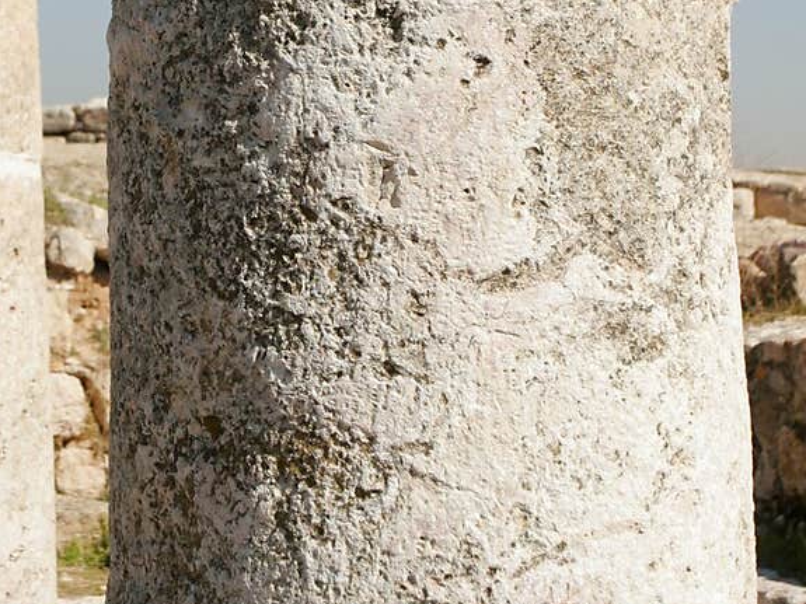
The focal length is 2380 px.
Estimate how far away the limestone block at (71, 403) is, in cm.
1328.1
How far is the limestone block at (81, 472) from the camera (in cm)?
1326.6
